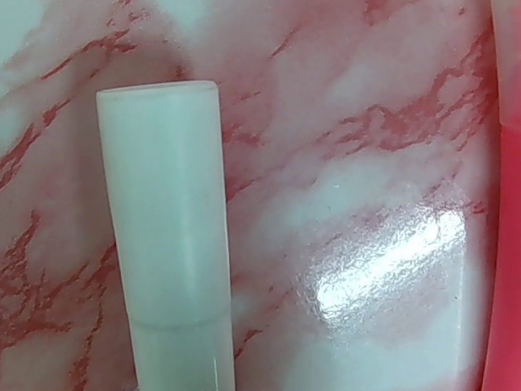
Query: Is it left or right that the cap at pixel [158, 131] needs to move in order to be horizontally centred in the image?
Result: right
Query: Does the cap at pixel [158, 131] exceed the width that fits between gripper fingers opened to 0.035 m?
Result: no
